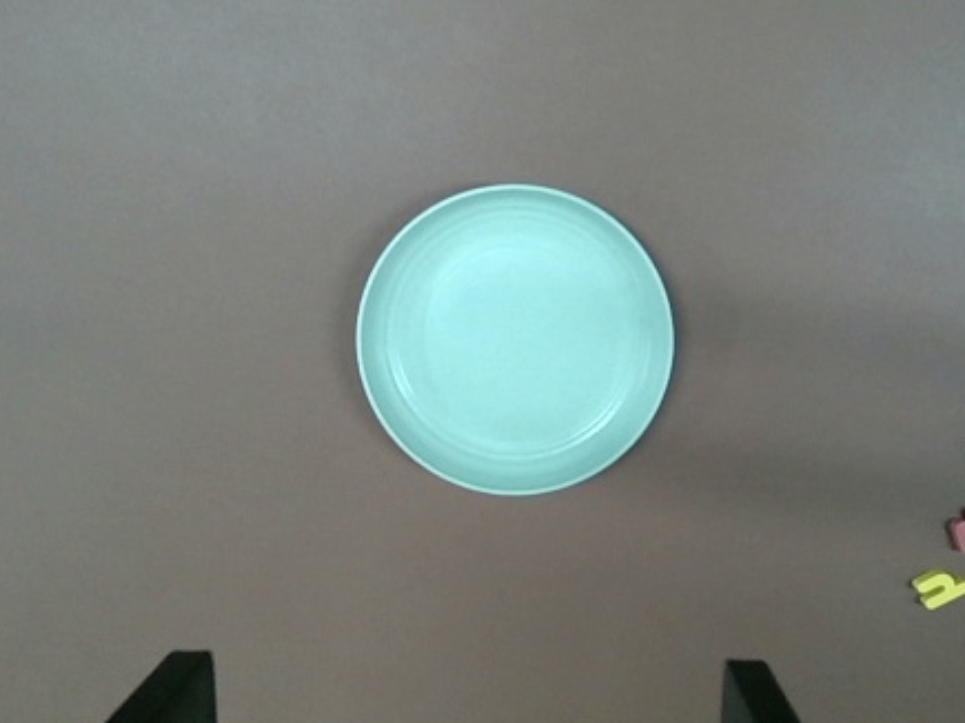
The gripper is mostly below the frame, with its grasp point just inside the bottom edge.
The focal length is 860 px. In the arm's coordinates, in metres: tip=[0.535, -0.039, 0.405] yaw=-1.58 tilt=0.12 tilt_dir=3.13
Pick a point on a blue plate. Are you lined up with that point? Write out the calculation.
Blue plate: pixel (515, 342)
Going straight down, the gripper lands at: (510, 343)
Gap right in the picture ≈ 0.004 m
Gap up in the picture ≈ 0.001 m
Picture right, in the arm's axes = (cos(yaw), sin(yaw)) = (cos(-1.58), sin(-1.58)) = (-0.009, -1.000)
Picture up, in the arm's axes = (-sin(yaw), cos(yaw)) = (1.000, -0.009)
Move = gap right · picture right + gap up · picture up = 0.004 · (-0.009, -1.000) + 0.001 · (1.000, -0.009) = (0.001, -0.004) m
Target = tip + move = (0.535, -0.039) + (0.001, -0.004) = (0.536, -0.043) m
Distance to move = √(0.001² + (-0.004)²) = 0.004 m
Lined up (within 0.02 m)? 0.004 < 0.02, so yes
